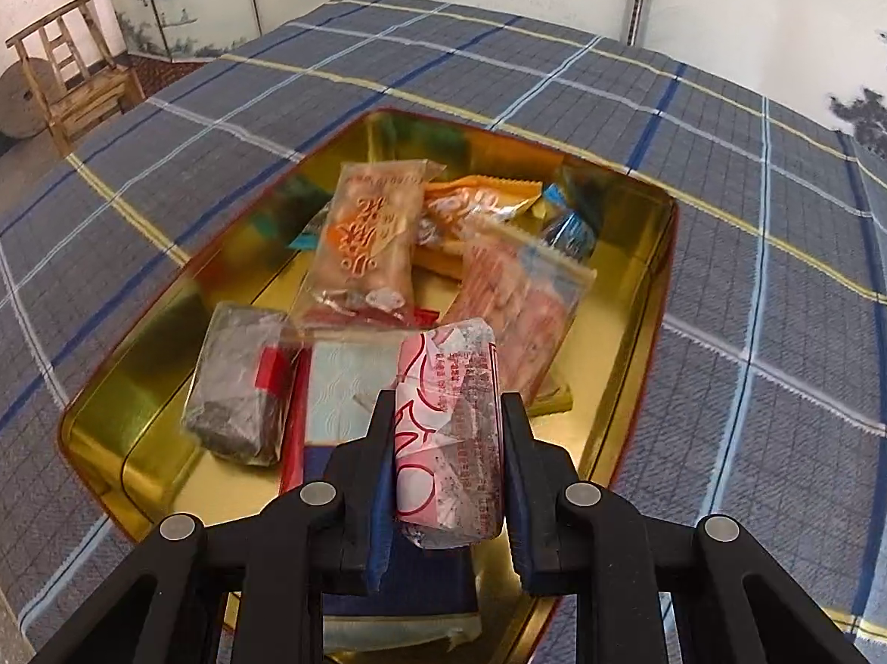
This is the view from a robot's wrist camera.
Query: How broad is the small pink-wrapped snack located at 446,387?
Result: 0.025 m
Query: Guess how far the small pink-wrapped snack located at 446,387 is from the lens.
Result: 0.110 m
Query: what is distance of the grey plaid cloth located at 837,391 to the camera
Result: 0.183 m
